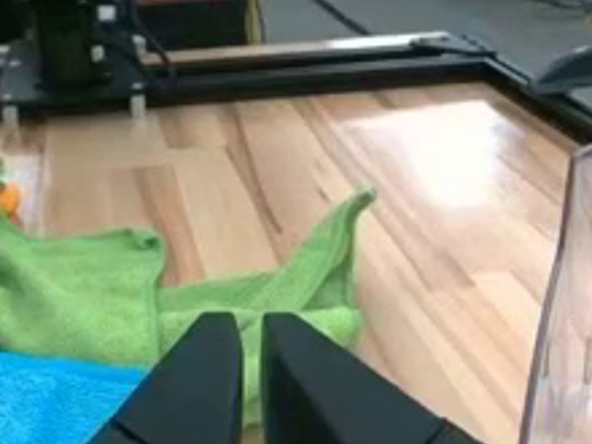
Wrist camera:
Question: How far is the spot at (17,71) from me, looking through this camera? [mm]
Answer: 749 millimetres

Question: How far is the spot at (240,227) from me, looking through this camera? [mm]
Answer: 529 millimetres

Question: How far is the spot at (4,22) from me, looking through this camera? [mm]
Answer: 1009 millimetres

Question: How far is the spot at (356,173) from me, looking through this camera? [mm]
Answer: 610 millimetres

Question: How far is the spot at (57,332) from me, looking through this camera? [mm]
Answer: 348 millimetres

Question: How far is the spot at (57,111) from me, looking through this camera? [mm]
Answer: 713 millimetres

